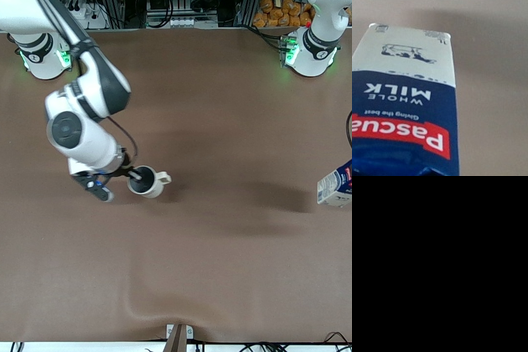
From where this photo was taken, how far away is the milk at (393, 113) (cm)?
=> 15.6cm
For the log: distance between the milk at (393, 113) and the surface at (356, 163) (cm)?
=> 3.4cm
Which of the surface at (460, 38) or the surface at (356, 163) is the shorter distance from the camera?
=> the surface at (356, 163)
